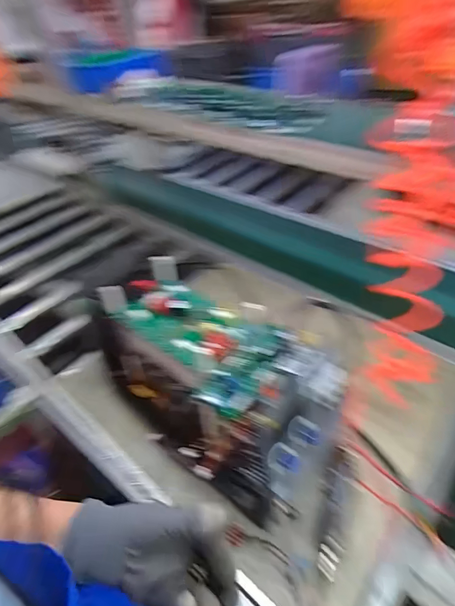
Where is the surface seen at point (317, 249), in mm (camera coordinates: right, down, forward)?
(292, -174, 1187)

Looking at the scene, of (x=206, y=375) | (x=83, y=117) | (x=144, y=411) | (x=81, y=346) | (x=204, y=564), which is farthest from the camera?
(x=83, y=117)

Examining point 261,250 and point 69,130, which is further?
point 69,130

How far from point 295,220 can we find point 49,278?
0.90m

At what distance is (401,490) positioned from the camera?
25.26 inches

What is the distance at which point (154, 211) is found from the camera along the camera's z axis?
1429 millimetres

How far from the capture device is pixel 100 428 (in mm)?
773

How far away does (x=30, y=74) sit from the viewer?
147.9cm

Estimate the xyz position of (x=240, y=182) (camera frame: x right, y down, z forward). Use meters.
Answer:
(0.063, -0.561, 1.708)

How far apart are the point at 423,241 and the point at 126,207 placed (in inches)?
43.96

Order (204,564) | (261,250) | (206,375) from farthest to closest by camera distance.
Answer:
1. (261,250)
2. (206,375)
3. (204,564)

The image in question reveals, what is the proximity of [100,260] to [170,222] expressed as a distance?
0.29 metres

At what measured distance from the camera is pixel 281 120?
864 mm

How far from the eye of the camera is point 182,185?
1.65 metres

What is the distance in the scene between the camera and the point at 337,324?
2.805ft

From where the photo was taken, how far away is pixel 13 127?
91.13 inches

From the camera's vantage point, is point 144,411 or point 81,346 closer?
point 144,411

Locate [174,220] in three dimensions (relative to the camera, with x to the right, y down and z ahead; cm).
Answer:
(-20.2, -31.4, 139.1)

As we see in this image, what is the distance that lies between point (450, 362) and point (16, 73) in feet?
5.69

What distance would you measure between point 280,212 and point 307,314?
62.3 centimetres

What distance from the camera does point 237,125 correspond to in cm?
92.9

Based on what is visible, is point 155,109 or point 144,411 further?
point 155,109

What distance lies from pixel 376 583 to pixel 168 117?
114.4 centimetres
